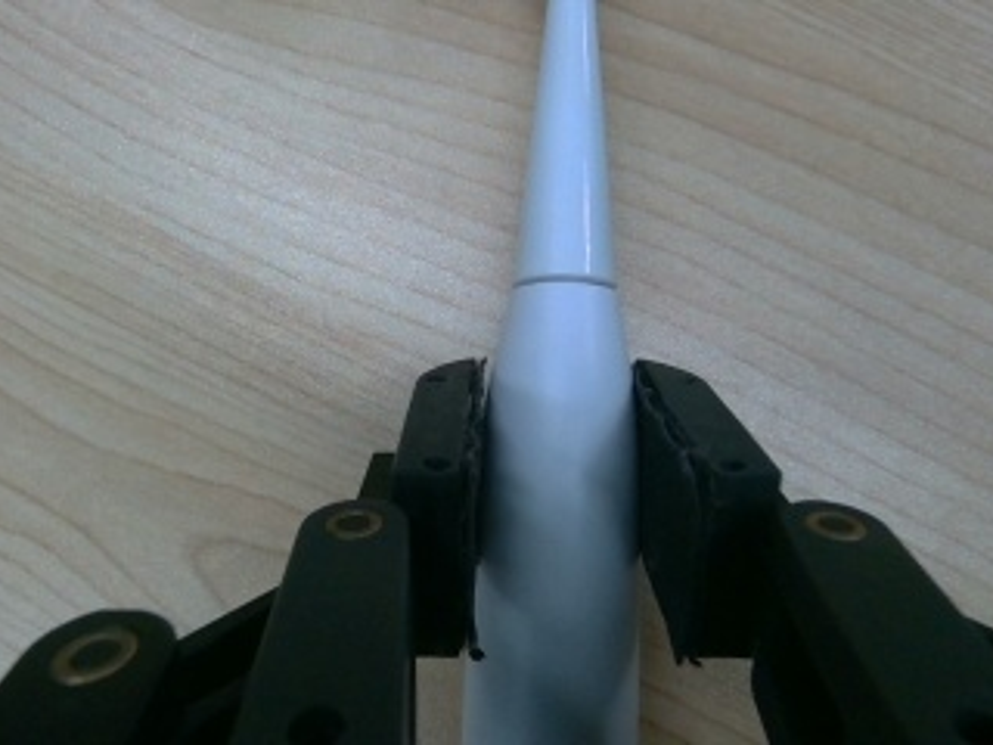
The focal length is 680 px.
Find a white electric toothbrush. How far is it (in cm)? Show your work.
Location: (557, 311)
Endpoints: (491, 372), (631, 372)
Apparent size = 631 - 491 = 140 px
Physical size ≈ 1.8 cm
Distance from the camera = focal length · physical size / apparent size = 680 · 1.8 / 140 = 8.7 cm
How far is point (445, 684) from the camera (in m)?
0.093
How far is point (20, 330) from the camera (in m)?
0.118
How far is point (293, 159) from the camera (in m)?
0.120
